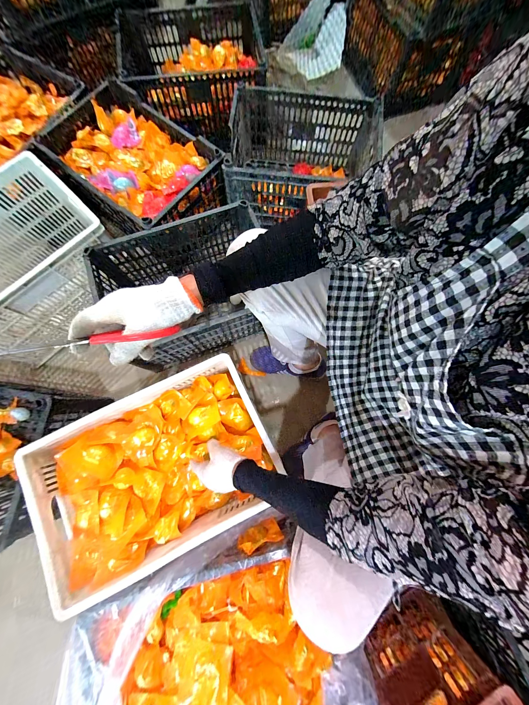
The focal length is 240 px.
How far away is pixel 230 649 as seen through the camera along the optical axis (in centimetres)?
40.3

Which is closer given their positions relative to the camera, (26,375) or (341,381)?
(341,381)

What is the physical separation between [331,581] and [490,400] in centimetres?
30.5

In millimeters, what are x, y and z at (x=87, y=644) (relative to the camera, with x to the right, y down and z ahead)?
(-304, 503, 408)

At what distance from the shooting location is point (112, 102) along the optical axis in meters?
0.730

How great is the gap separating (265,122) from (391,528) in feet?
3.590

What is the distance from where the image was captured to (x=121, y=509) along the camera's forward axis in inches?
18.96

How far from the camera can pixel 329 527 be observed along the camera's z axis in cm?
29.4

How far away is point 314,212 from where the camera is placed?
30.5 cm

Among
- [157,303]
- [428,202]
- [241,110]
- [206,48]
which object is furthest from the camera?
[206,48]

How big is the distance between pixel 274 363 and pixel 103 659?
65.9 cm

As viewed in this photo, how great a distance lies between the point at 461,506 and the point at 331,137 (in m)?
1.042

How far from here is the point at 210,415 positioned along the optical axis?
534 mm

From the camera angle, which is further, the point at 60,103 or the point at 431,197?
the point at 60,103

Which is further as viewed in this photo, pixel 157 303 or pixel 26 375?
pixel 26 375

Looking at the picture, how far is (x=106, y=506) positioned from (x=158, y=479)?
102mm

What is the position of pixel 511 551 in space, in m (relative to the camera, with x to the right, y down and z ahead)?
(0.166, 0.134, 0.159)

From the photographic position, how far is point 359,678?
0.442 m

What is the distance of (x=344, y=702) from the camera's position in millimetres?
416

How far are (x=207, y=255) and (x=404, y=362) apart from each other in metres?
0.670

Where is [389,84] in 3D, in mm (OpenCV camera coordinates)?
(456, -982, 866)

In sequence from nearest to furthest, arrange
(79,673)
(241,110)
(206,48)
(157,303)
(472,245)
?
(472,245) → (157,303) → (79,673) → (241,110) → (206,48)

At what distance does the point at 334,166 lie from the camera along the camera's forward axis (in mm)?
872
